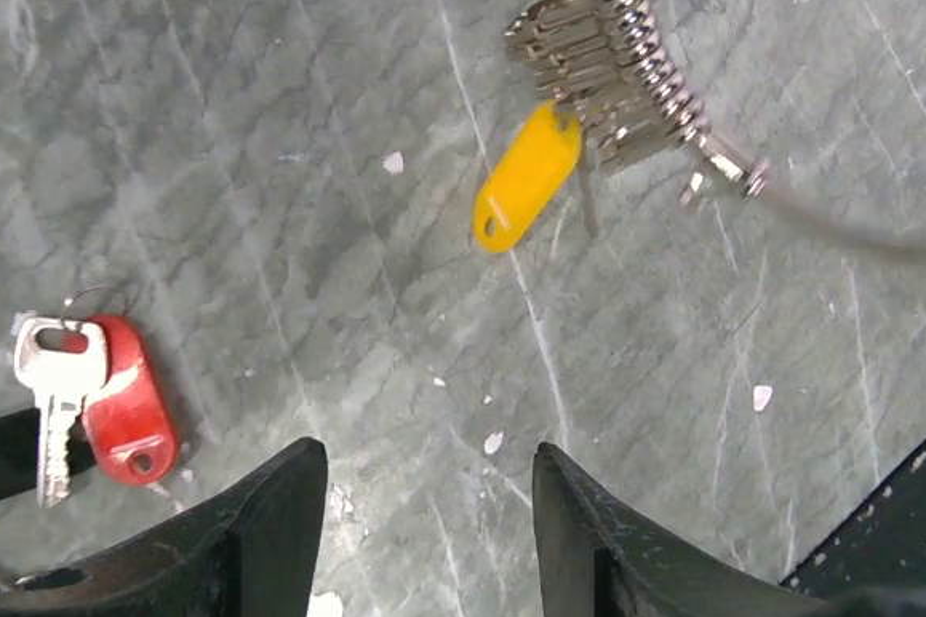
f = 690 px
- What's the approach distance from the fingertips to the yellow tag at column 530, row 175?
- 9.5 centimetres
- How far do the fingertips need to slide left or right to match up with the red tag at column 130, row 430?
- Left by 8.5 centimetres
- Relative to my gripper, is the small key at column 64, row 376 on the left or the right?
- Left
- What distance is the small key at column 64, row 376 from the camera at?
- 18.6 centimetres
- Would the gripper have to move left or right to meet the yellow tag at column 530, row 175?
- Right
